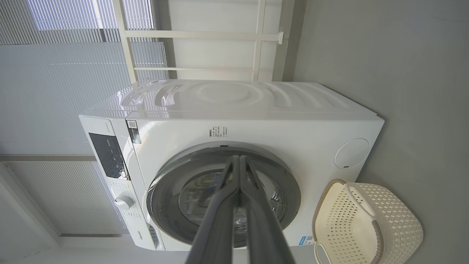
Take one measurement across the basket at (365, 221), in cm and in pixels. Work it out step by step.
Real span: about 27.9 cm
Endpoints: (312, 221), (418, 221)
Apparent span = 418 - 312 = 106 px
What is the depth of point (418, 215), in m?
0.381
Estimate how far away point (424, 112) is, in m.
0.370
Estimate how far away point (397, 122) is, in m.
0.438
